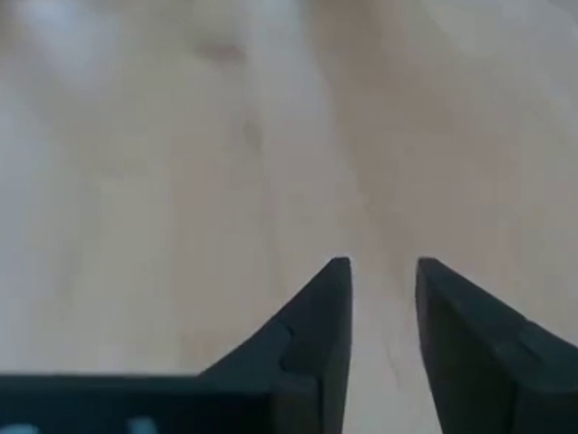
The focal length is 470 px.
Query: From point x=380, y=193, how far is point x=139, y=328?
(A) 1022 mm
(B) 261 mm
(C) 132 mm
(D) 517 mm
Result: C
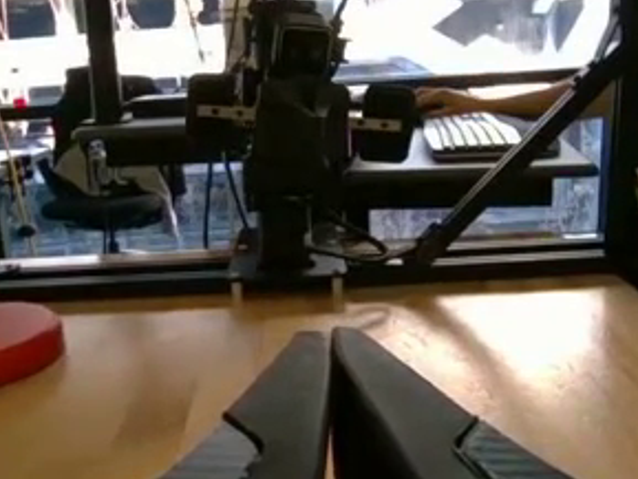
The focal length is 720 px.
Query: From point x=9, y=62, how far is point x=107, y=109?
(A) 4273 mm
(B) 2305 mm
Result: B
